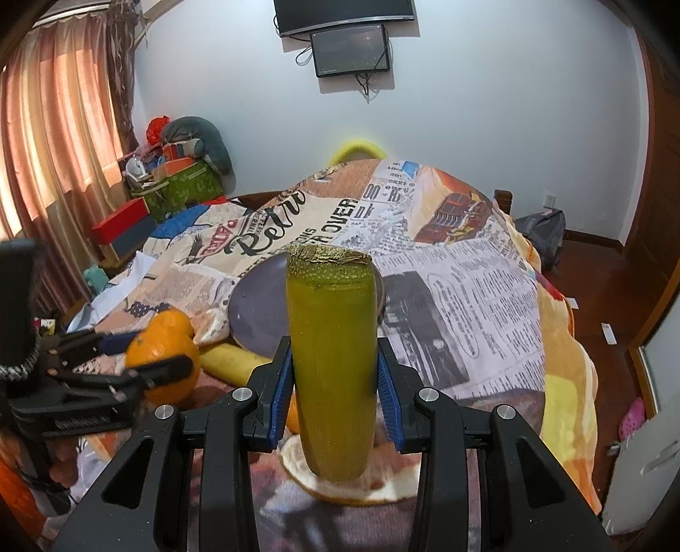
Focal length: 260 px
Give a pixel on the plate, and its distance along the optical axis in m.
(x=259, y=310), 0.321 meters
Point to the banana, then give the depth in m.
(x=230, y=361), 0.231 meters
